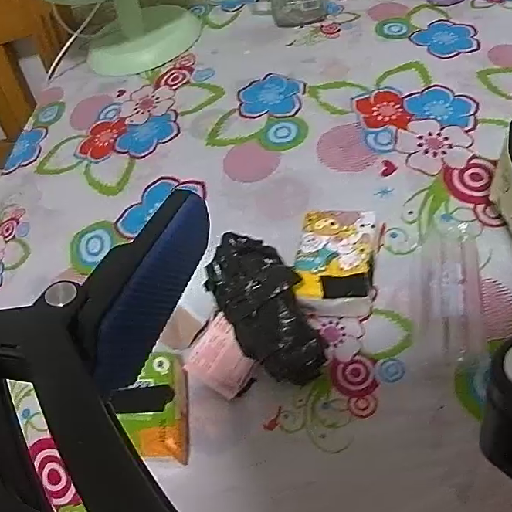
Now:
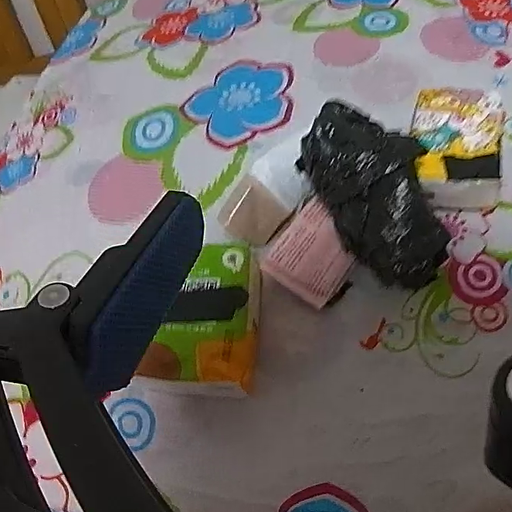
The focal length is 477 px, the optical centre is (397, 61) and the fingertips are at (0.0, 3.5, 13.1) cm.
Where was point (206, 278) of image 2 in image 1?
[143, 379]
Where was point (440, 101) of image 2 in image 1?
[322, 224]
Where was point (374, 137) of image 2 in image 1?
[261, 265]
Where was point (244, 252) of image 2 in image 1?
[169, 359]
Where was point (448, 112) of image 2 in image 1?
[327, 235]
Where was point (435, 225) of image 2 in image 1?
[313, 337]
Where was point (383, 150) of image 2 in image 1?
[267, 278]
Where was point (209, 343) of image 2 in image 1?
[148, 430]
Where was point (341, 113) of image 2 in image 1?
[236, 244]
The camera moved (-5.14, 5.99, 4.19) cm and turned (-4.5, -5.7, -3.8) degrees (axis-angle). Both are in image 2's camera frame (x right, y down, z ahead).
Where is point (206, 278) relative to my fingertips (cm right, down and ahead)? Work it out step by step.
Match in image 1: (143, 379)
Lens distortion: too large to triangulate
Depth by eye ≈ 18.6 cm
Right of the camera ≈ -8.6 cm
Down from the camera ≈ 9.8 cm
From the fingertips = (right, down, depth) - fingertips = (-8.6, 9.8, 18.6) - (0.0, 3.5, 13.1) = (-8.6, 6.3, 5.5) cm
Between the fingers? no
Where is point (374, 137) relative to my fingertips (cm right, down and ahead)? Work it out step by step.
Match in image 1: (261, 265)
Lens distortion: too large to triangulate
Depth by eye ≈ 23.2 cm
Right of the camera = (x - centre x) * depth / focal length = (374 - 397) * 23.2 / 477 = -1.1 cm
Down from the camera = (y - centre y) * depth / focal length = (137 - 61) * 23.2 / 477 = 3.7 cm
From the fingertips = (right, down, depth) - fingertips = (-1.1, 3.7, 23.2) - (0.0, 3.5, 13.1) = (-1.1, 0.2, 10.1) cm
Between the fingers? no
